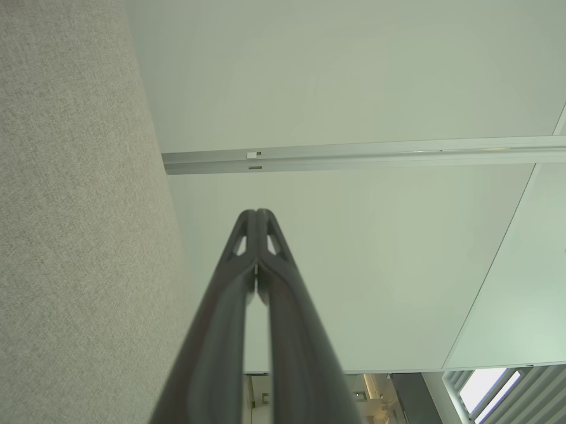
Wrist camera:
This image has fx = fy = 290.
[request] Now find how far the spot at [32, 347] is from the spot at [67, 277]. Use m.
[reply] Around 0.048 metres, point to point.
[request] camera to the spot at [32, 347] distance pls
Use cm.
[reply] Depth: 15.5 centimetres.
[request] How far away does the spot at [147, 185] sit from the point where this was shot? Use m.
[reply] I'd say 0.320 metres.
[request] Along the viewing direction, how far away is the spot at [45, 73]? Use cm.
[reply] 16.4 centimetres from the camera.
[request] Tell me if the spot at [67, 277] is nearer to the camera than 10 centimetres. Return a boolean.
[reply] False
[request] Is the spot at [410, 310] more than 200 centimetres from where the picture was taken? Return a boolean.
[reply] False
